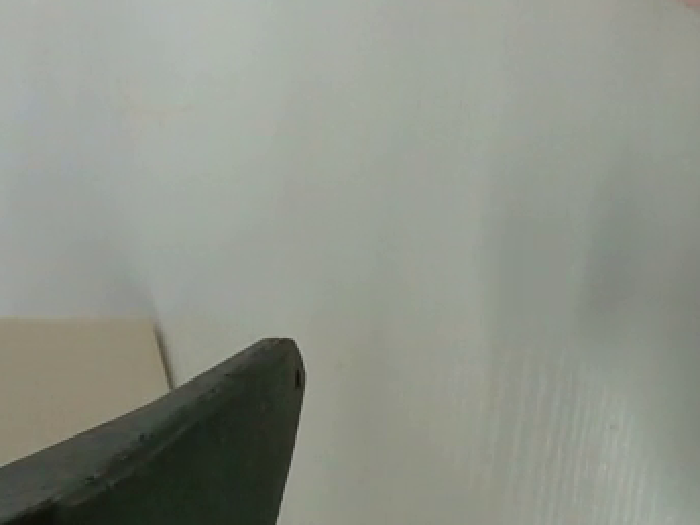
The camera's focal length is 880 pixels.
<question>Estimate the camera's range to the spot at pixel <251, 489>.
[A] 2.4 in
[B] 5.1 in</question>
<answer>B</answer>
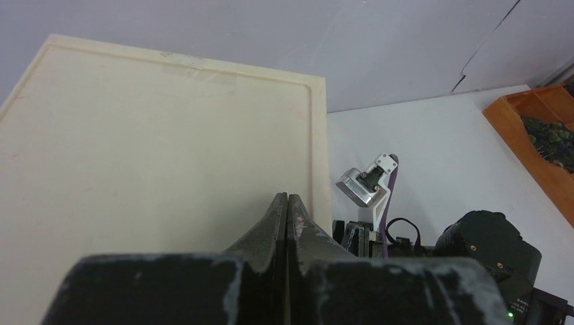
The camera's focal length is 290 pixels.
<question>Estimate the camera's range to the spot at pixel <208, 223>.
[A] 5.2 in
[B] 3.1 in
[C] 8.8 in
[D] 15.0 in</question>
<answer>A</answer>
